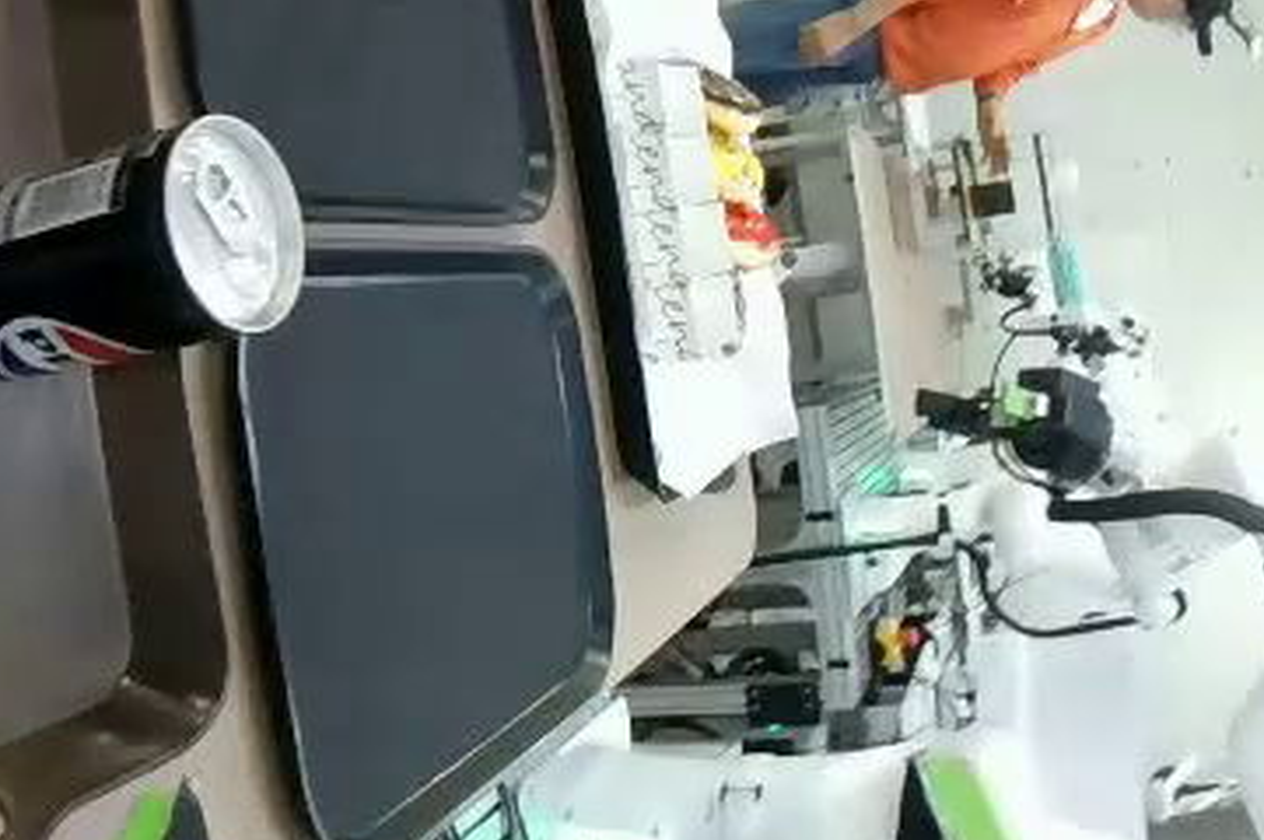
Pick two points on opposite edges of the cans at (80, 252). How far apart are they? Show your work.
Physical size ≈ 4.9 cm
Opposite edges: (63, 171), (104, 367)
Apparent size = √((104 - 63)² + (367 - 171)²) = 200 px
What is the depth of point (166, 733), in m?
0.388
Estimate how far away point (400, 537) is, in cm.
56.4
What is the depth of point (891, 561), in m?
2.779
